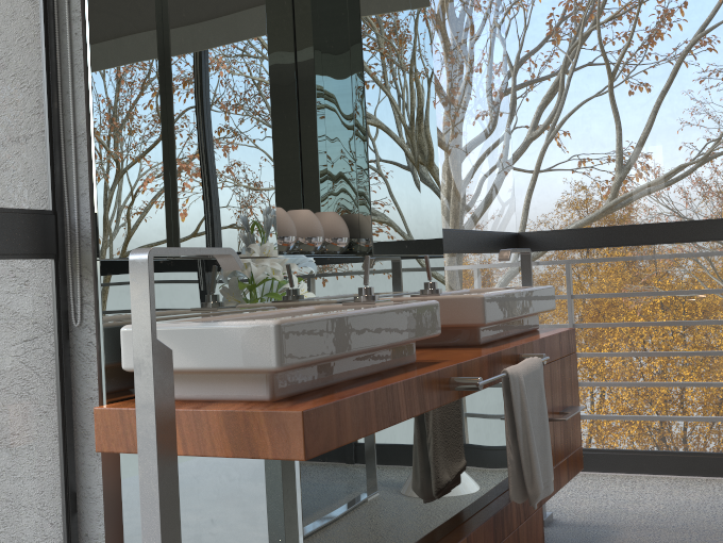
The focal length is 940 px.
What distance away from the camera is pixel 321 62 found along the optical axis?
293 cm

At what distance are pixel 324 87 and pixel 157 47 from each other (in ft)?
3.19

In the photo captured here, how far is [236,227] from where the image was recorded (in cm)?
221

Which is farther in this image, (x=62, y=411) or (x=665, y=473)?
(x=665, y=473)

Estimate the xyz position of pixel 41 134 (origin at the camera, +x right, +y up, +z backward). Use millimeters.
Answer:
(-1914, 820, -5673)

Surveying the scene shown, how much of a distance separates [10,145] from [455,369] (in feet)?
14.3

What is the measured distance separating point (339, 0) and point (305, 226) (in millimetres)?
761

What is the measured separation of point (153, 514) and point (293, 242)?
3.68 feet

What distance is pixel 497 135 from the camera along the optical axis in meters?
6.09

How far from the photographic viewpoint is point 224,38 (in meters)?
2.20

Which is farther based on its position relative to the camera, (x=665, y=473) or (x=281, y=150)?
(x=665, y=473)

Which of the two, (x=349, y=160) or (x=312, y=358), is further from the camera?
(x=349, y=160)

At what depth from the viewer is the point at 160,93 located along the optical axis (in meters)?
2.01

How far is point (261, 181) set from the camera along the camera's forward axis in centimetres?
231

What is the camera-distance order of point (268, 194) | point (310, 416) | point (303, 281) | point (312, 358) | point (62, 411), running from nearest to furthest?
point (310, 416) < point (312, 358) < point (62, 411) < point (268, 194) < point (303, 281)

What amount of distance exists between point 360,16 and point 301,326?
146 centimetres

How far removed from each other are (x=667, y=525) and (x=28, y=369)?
3564mm

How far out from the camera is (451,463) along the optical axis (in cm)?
227

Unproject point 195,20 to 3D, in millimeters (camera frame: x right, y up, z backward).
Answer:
(-371, 559, -2100)

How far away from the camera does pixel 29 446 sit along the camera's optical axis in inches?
211

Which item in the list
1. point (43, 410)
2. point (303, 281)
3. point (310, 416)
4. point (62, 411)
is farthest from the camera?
point (43, 410)

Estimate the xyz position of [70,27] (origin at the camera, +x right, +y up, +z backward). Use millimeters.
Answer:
(-566, 475, -1836)

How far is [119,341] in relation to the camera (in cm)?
186
